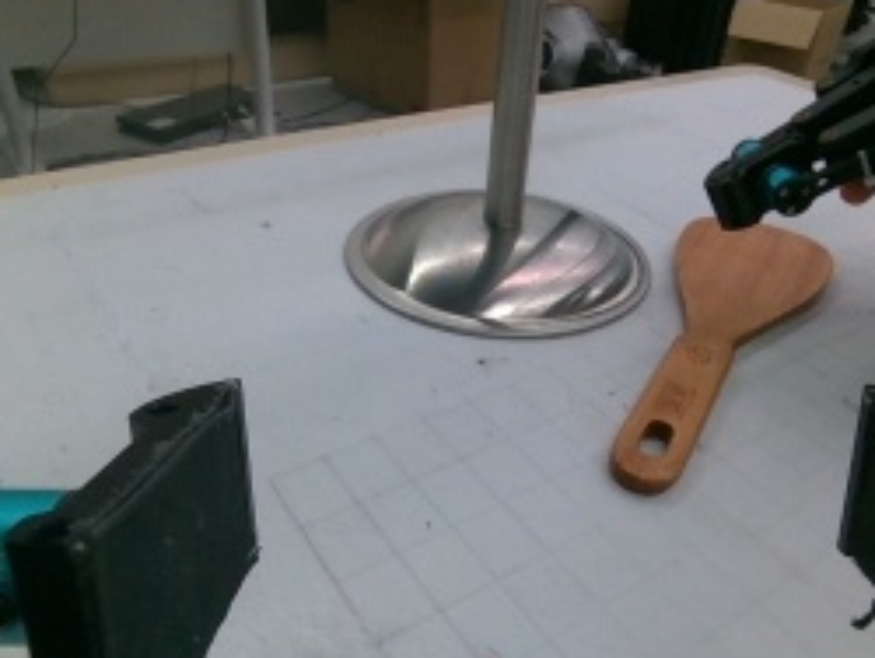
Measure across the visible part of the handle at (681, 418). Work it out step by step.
Actual size ≈ 2.3 cm
Opposite edges: (643, 399), (703, 429)
Apparent size = √((703 - 643)² + (429 - 399)²) = 67 px
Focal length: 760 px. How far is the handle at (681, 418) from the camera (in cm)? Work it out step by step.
Depth = focal length · actual size / apparent size = 760 · 2.3 / 67 = 26.1 cm
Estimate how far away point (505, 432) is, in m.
0.271
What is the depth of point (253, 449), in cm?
25.6
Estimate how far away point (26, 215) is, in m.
0.379
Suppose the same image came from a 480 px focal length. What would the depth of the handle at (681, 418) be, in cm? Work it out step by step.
Depth = focal length · actual size / apparent size = 480 · 2.3 / 67 = 16.5 cm
